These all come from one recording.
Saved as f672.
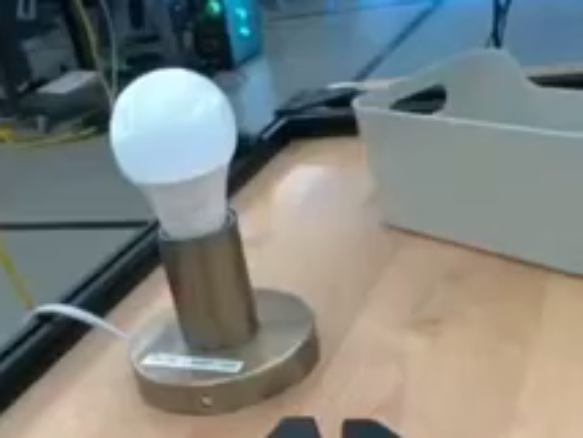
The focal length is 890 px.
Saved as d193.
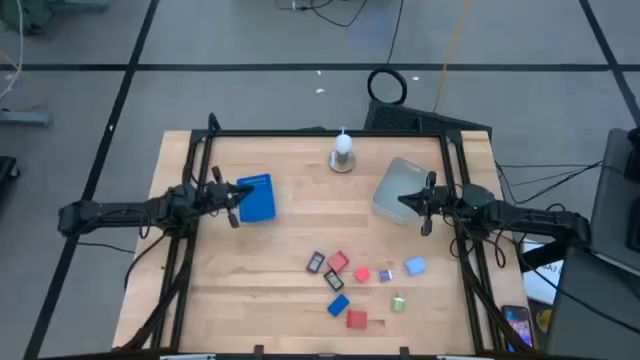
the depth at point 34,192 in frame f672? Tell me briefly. 3.525 metres or so.
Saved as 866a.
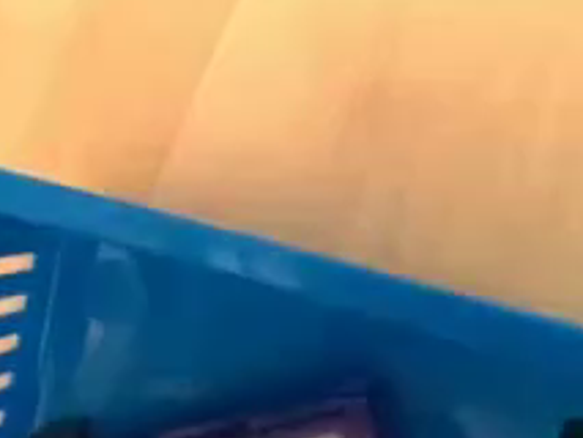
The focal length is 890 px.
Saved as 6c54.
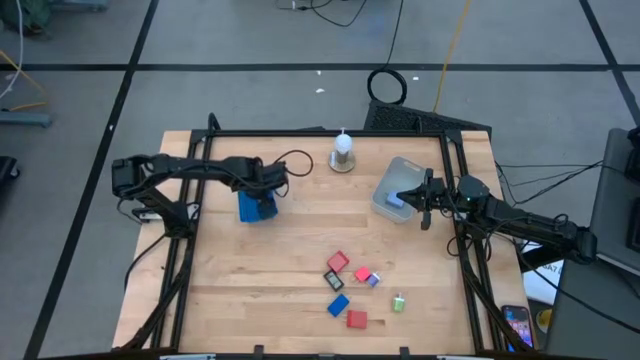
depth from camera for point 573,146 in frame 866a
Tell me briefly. Around 0.153 metres.
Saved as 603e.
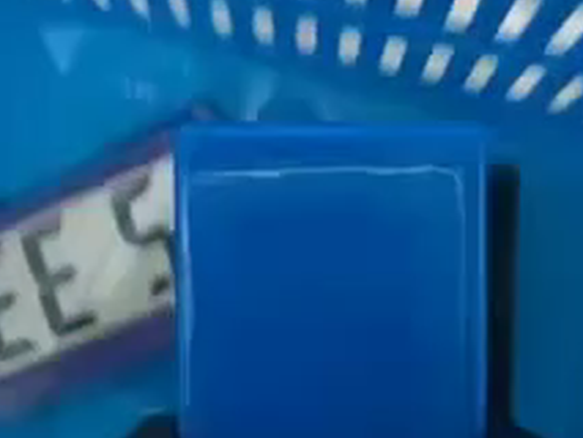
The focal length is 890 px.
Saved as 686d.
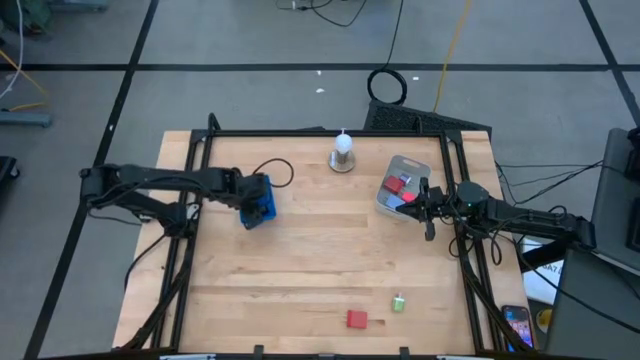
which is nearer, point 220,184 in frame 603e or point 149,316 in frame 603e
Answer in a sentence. Point 220,184 in frame 603e is closer.
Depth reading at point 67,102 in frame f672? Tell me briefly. Somewhere near 4.210 metres.
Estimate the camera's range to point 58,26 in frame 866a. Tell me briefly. Somewhere near 0.160 metres.
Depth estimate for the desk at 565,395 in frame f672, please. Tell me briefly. About 0.391 metres from the camera.
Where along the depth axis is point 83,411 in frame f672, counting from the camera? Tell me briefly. 0.444 metres, roughly.
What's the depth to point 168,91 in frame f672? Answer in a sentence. The depth is 0.403 metres.
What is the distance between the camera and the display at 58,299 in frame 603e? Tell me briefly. Looks like 0.156 metres.
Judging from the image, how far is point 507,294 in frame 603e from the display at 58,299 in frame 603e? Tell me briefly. 0.081 metres or so.
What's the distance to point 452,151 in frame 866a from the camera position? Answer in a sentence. The depth is 0.155 metres.
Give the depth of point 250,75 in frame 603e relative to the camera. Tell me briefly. Looks like 0.172 metres.
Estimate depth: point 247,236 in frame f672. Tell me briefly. About 0.625 metres.
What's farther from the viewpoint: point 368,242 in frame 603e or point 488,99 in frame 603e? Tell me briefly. Probably point 488,99 in frame 603e.
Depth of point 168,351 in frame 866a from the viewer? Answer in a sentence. It's 0.163 metres away.
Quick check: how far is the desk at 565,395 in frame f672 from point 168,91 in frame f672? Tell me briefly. Around 0.222 metres.
